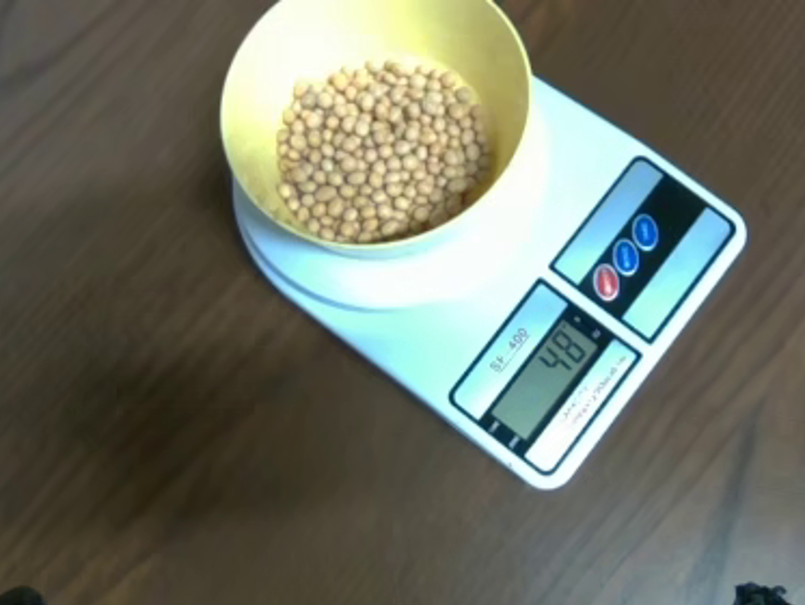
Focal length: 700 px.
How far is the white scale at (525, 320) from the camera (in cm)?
32.2
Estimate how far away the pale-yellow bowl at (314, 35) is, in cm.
27.1
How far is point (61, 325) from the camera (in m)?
0.350
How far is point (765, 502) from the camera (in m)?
0.296
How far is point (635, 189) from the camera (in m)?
0.310
